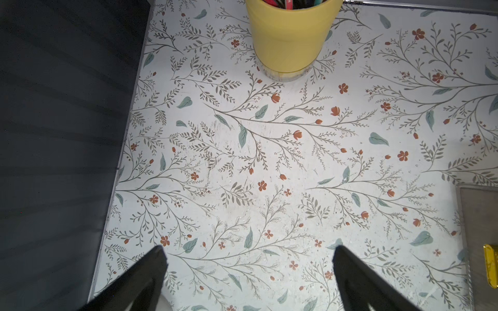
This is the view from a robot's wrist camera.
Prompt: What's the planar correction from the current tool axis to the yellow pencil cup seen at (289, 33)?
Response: right by 4.3 cm; up by 11.3 cm

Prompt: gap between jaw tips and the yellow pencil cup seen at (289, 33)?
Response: around 19.9 cm

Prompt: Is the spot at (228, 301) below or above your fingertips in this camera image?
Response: below

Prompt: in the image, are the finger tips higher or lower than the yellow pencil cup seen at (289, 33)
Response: lower

